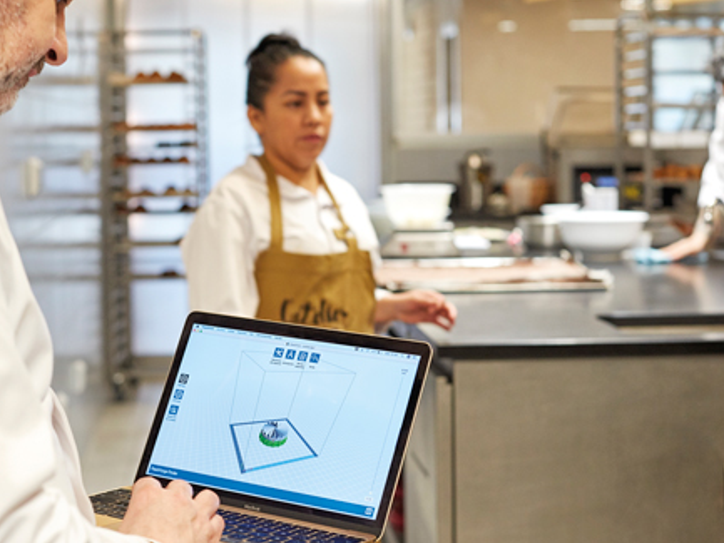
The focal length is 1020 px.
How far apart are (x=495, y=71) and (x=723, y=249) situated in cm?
359

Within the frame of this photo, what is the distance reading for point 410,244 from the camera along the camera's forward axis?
3690 mm

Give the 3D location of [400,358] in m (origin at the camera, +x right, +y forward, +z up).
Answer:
(0.05, 1.21, -0.10)

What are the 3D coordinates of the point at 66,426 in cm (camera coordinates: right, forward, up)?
(-27, 92, -14)

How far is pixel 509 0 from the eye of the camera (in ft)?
24.1

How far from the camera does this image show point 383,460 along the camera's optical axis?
1113 millimetres

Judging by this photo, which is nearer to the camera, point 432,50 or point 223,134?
point 223,134

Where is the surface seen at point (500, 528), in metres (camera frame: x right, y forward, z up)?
(0.28, 2.12, -0.53)

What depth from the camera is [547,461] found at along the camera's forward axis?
2123mm

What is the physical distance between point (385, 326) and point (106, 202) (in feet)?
12.7

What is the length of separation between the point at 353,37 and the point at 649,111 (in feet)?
6.33

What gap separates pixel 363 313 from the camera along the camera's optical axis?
2.28m

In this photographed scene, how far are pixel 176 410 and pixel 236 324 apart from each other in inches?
4.8

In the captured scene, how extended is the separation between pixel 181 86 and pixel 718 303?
4234 mm

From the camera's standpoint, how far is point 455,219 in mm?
5251

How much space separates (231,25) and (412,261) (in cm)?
322

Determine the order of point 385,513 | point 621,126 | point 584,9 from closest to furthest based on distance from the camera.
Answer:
point 385,513, point 621,126, point 584,9

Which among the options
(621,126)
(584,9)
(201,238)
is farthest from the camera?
(584,9)

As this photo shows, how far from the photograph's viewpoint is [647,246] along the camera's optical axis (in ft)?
13.0

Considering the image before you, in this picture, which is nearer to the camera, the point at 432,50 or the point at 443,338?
the point at 443,338

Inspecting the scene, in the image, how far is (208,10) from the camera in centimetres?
623

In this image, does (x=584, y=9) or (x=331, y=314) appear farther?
(x=584, y=9)

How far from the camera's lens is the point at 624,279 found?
3.27 meters
